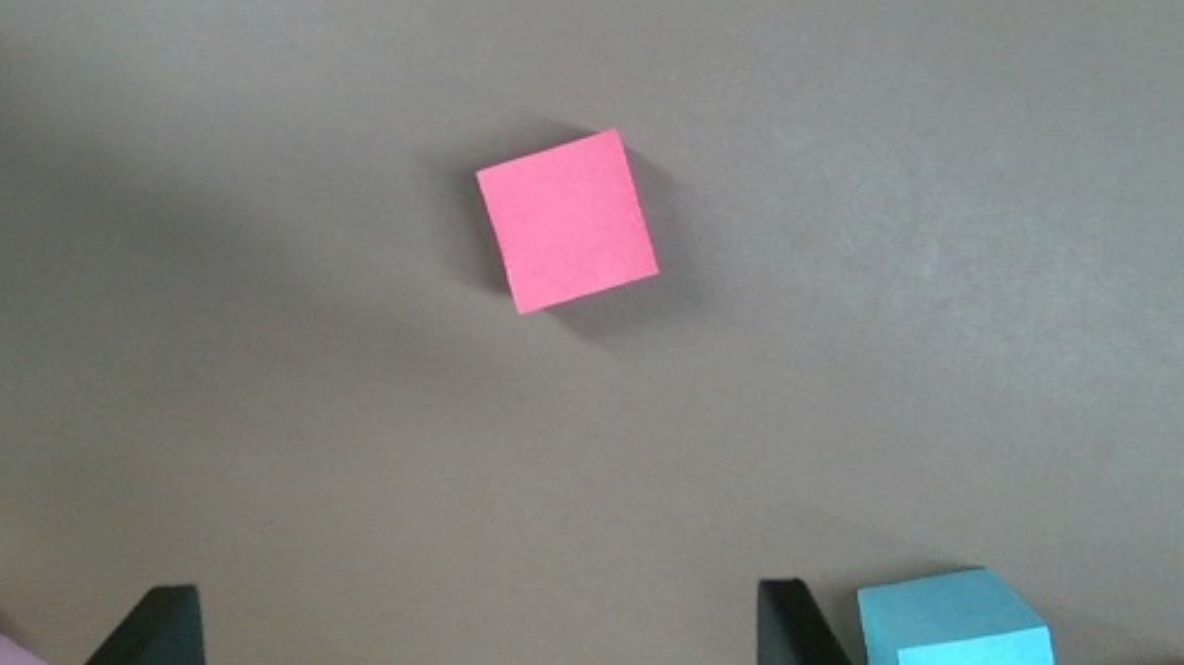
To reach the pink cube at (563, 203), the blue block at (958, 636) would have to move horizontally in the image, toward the left.
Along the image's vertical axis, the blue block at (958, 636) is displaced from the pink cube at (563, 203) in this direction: down.
